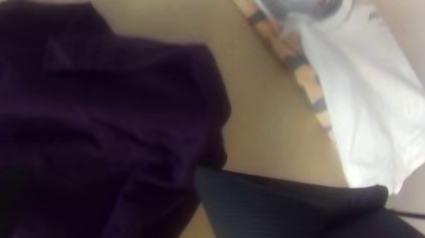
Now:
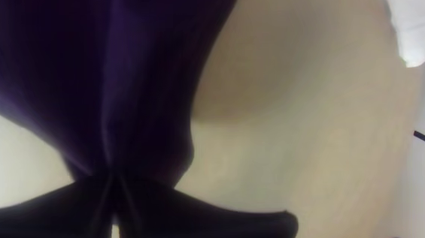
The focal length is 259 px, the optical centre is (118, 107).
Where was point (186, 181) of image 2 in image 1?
out of view
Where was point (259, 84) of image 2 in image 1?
out of view
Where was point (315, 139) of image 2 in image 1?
out of view
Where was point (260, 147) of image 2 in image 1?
out of view
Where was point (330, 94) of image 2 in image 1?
out of view
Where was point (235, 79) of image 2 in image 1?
out of view
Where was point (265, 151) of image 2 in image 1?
out of view
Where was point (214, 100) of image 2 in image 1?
out of view
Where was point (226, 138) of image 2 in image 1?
out of view
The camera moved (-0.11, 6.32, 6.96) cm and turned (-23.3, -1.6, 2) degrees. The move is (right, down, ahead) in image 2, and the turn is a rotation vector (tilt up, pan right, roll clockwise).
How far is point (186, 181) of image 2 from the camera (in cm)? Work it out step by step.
Match in image 1: out of view, so can't triangulate
Depth ≈ 17.3 cm
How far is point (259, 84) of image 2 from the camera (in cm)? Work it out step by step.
Match in image 1: out of view, so can't triangulate
Depth ≈ 15.3 cm
